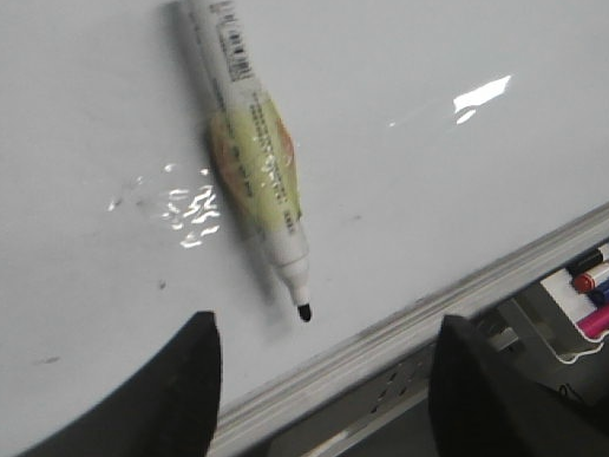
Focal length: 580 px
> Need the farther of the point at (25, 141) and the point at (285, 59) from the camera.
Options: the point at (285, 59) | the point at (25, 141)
the point at (285, 59)
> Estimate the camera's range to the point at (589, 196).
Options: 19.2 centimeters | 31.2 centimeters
31.2 centimeters
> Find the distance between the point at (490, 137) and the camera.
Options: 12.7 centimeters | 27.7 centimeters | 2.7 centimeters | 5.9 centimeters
27.7 centimeters
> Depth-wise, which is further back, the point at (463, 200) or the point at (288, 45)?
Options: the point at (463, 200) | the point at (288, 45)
the point at (463, 200)
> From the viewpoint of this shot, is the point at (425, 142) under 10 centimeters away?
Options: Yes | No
No
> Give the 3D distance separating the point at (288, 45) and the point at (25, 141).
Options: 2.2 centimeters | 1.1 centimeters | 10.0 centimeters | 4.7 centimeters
10.0 centimeters
